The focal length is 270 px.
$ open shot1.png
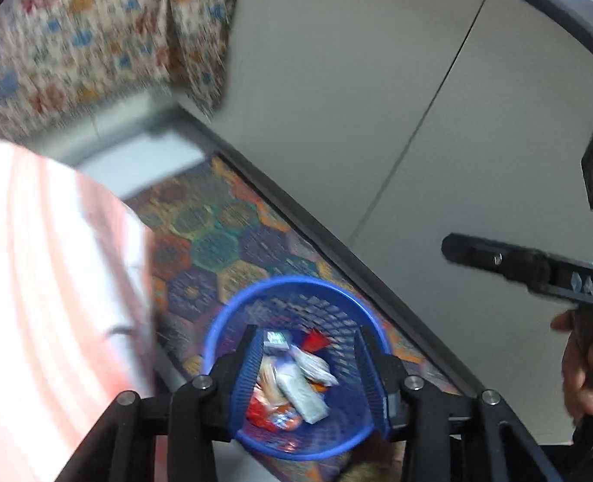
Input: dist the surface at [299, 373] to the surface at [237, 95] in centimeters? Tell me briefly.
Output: About 69.4 centimetres apart.
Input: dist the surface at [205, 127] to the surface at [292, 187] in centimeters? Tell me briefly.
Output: Roughly 47.4 centimetres.
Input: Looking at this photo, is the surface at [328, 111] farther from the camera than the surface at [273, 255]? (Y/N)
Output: N
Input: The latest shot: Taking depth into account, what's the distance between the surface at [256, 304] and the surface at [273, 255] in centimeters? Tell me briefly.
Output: About 32.5 centimetres, straight-line.
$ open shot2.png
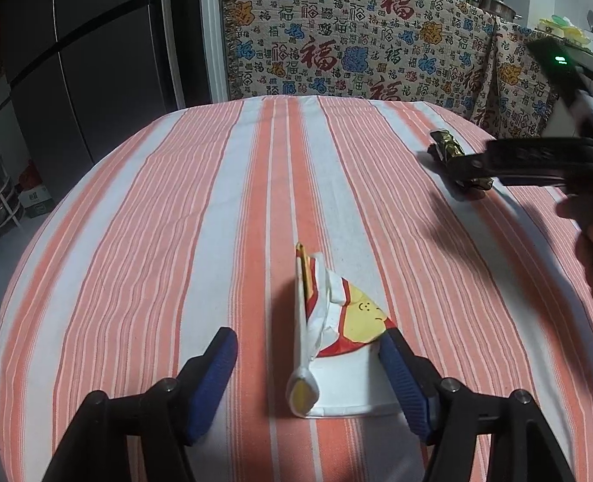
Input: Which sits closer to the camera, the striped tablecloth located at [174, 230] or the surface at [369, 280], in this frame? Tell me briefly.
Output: That would be the surface at [369, 280].
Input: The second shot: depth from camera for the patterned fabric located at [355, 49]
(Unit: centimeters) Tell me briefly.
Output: The depth is 69.1 centimetres.
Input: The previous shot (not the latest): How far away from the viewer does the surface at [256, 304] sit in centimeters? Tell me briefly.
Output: Depth: 37.2 centimetres.
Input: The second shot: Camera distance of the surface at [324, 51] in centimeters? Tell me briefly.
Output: Approximately 70.2 centimetres.
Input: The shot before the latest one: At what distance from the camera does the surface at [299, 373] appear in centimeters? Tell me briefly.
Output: It's roughly 45.4 centimetres from the lens.
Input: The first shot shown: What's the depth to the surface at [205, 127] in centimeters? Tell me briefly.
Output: 87.2 centimetres, roughly.
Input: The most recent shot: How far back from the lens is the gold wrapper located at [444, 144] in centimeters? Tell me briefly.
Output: Its depth is about 21.6 centimetres.
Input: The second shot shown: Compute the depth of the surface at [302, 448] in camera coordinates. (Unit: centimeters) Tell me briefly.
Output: I'd say 8.5 centimetres.
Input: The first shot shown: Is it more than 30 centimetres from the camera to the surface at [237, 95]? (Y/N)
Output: Y
